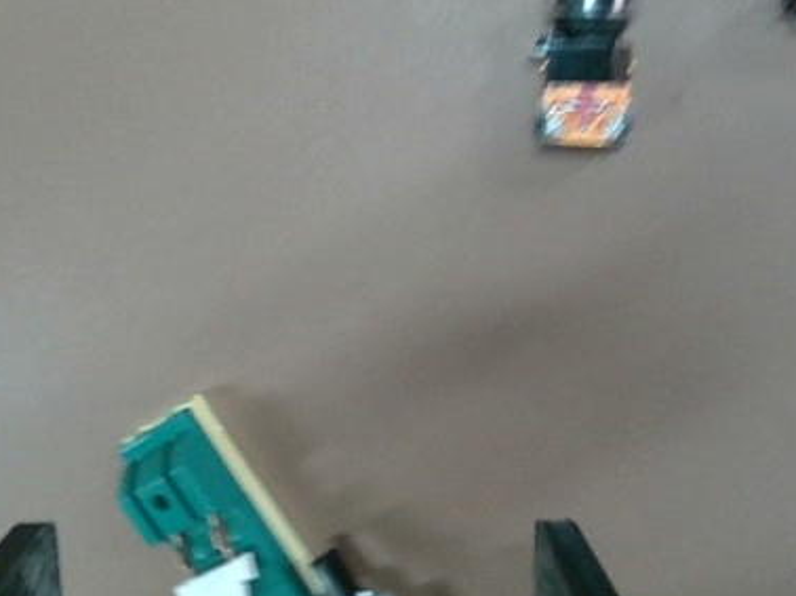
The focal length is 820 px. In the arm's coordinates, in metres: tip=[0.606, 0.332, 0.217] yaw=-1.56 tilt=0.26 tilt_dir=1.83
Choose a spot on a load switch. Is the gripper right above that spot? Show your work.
Load switch: at (199, 510)
Going straight down, the gripper lands at: (441, 296)
Error right in the image ≈ -0.104 m
Error up in the image ≈ -0.095 m
Image right, in the arm's axes = (cos(yaw), sin(yaw)) = (cos(-1.56), sin(-1.56)) = (0.011, -1.000)
Image up, in the arm's axes = (-sin(yaw), cos(yaw)) = (1.000, 0.011)
Move = error right × image right + error up × image up = -0.104 × (0.011, -1.000) + (-0.095) × (1.000, 0.011) = (-0.096, 0.103) m
Target = tip + move = (0.606, 0.332) + (-0.096, 0.103) = (0.510, 0.435) m
Distance to move = √((-0.096)² + 0.103²) = 0.141 m
Lined up (within 0.02 m)? 0.141 ≥ 0.02, so no
